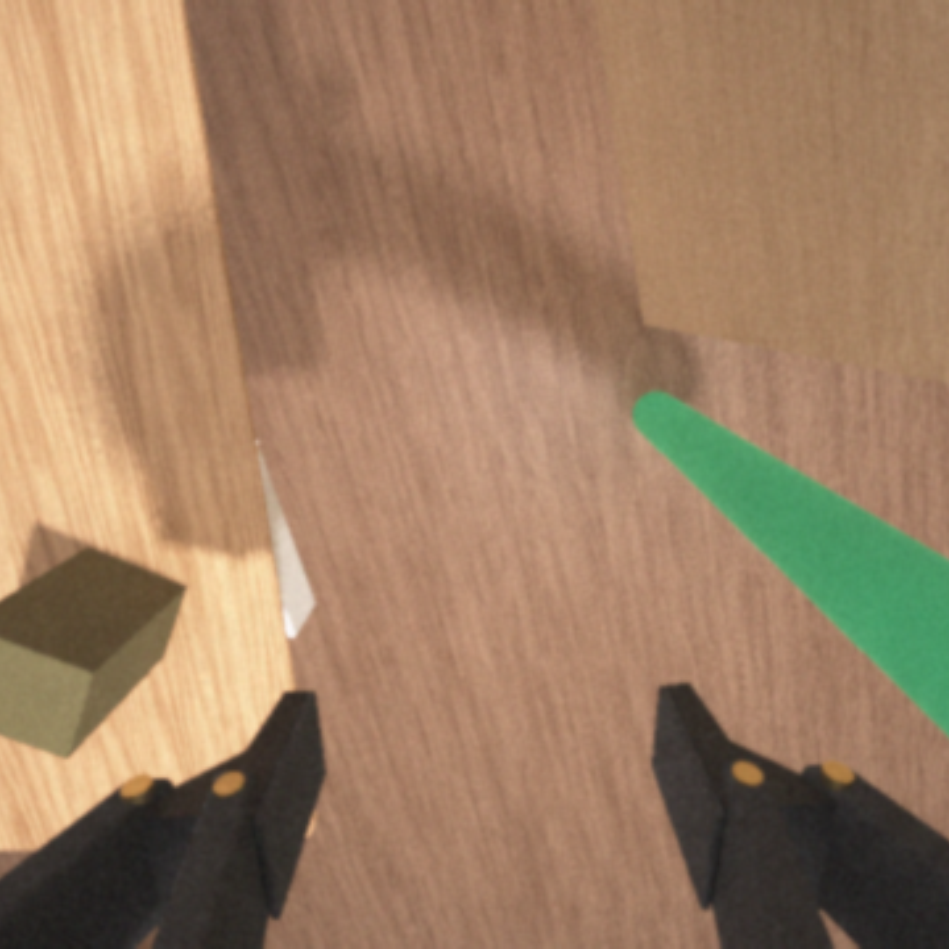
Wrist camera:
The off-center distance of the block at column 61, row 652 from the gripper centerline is 115mm to the left.
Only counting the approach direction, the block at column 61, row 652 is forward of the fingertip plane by 34mm.
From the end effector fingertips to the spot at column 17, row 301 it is 186mm.
